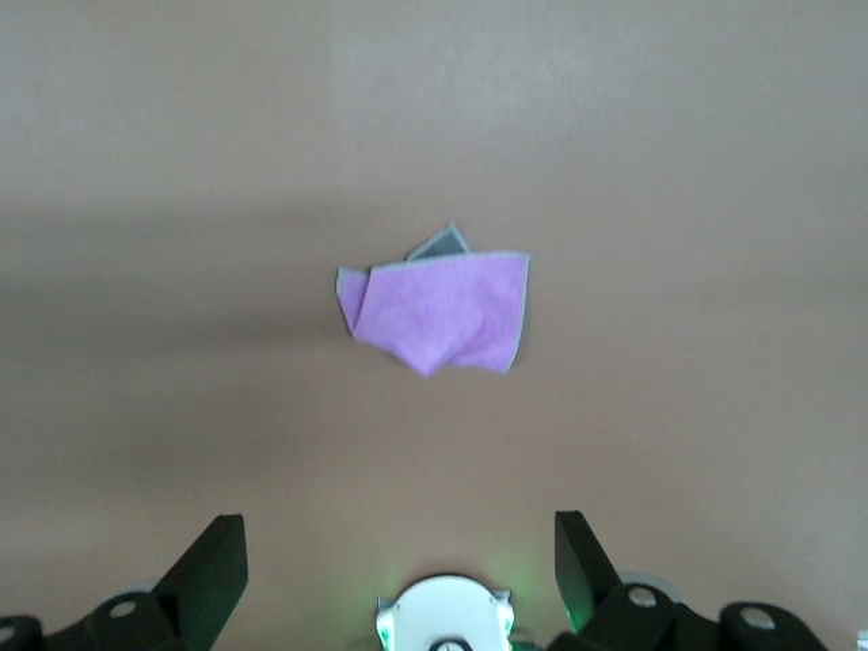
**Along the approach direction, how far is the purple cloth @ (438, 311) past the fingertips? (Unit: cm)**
39.0 centimetres.

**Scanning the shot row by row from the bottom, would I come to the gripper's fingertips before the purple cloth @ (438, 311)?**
Yes.

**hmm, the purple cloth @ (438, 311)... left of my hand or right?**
Right.

